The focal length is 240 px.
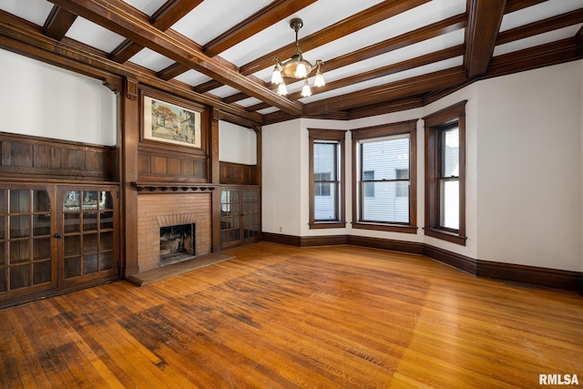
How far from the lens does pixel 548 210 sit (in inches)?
126

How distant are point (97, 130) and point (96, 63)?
0.91 meters

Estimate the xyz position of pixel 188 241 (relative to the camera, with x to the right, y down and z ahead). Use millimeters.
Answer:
(-2031, 930, 4758)

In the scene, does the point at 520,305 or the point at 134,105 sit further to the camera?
the point at 134,105

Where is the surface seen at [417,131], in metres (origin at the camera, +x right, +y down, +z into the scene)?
(2.48, -1.24, 4.76)

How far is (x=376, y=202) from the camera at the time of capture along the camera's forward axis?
538 cm

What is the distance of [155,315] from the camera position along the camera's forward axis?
2529 mm

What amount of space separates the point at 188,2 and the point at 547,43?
4315mm

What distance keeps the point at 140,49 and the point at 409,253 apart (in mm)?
5556

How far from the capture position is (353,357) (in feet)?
6.22

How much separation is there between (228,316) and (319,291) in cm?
119

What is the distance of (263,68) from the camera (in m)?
3.62

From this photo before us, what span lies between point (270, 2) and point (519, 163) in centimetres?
380

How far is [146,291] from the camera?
3.14m

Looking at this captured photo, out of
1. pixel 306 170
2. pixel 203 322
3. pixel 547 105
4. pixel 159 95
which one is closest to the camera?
pixel 203 322

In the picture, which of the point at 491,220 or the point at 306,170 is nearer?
the point at 491,220

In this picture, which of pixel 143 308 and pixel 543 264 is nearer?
pixel 143 308

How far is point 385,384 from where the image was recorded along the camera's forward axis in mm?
1632

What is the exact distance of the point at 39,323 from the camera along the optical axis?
238 centimetres

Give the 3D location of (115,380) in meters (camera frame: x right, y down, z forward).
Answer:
(-1.22, 1.29, 1.68)

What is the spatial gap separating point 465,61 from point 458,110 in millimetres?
827

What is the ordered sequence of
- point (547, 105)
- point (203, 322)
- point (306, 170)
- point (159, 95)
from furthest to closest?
point (306, 170) > point (159, 95) > point (547, 105) > point (203, 322)

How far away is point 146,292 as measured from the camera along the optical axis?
3111 millimetres
